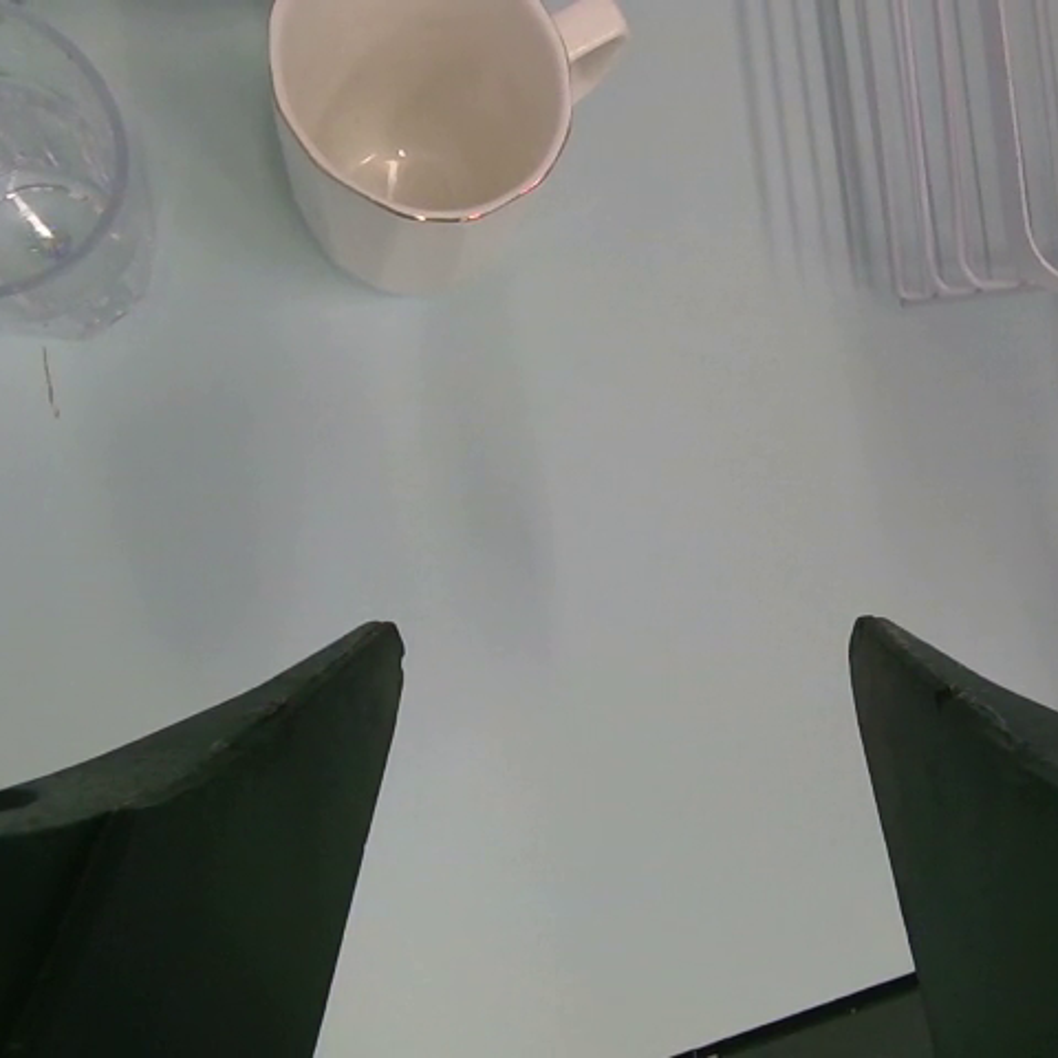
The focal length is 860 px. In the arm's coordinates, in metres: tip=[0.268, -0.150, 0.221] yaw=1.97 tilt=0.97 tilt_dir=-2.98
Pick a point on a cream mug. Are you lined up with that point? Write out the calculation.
Cream mug: pixel (422, 109)
Spot straight below the gripper: (462, 604)
Gap right in the picture: about -0.021 m
Gap up in the picture: about 0.184 m
Picture right, in the arm's axes = (cos(yaw), sin(yaw)) = (cos(1.97), sin(1.97)) = (-0.389, 0.921)
Picture up, in the arm's axes = (-sin(yaw), cos(yaw)) = (-0.921, -0.389)
Move = gap right * picture right + gap up * picture up = -0.021 * (-0.389, 0.921) + 0.184 * (-0.921, -0.389) = (-0.161, -0.091) m
Goal = tip + move = (0.268, -0.150) + (-0.161, -0.091) = (0.107, -0.241) m
Length of the move = sqrt((-0.161)^2 + (-0.091)^2) = 0.185 m
Lined up (within 0.02 m)? 0.185 >= 0.02, so no
